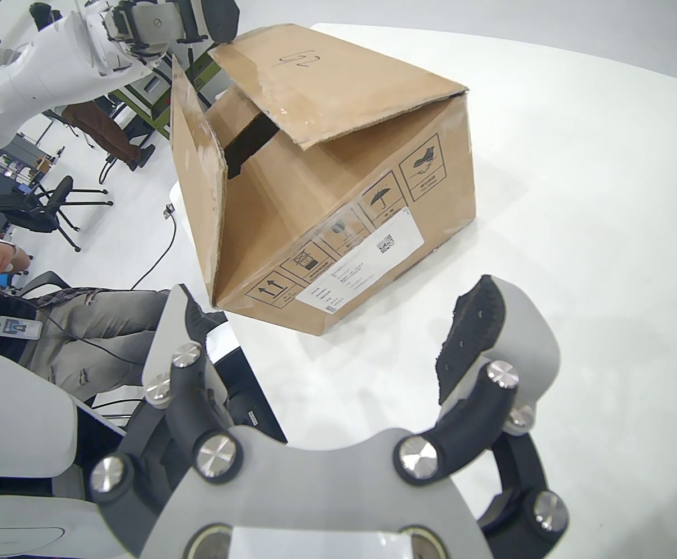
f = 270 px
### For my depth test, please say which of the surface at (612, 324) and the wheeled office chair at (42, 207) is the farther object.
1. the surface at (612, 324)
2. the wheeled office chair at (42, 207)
2. the wheeled office chair at (42, 207)

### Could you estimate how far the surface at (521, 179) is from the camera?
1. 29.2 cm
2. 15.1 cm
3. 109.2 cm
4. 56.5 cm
1. 29.2 cm

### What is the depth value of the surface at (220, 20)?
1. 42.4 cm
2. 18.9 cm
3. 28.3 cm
3. 28.3 cm

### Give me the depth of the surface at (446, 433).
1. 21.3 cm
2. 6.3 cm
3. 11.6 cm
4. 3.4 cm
2. 6.3 cm

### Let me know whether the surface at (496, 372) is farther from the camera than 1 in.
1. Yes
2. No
1. Yes

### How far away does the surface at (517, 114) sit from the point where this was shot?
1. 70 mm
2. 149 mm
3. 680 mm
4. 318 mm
4. 318 mm

